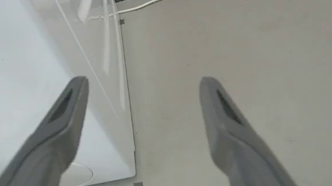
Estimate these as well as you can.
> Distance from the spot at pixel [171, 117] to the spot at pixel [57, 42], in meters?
roughly 0.362 m
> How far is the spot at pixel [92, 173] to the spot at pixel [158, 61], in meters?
roughly 0.314 m
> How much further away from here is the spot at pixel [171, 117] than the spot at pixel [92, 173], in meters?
roughly 0.134 m
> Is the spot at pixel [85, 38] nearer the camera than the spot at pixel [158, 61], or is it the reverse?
the spot at pixel [85, 38]
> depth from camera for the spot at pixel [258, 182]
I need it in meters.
roughly 0.074 m
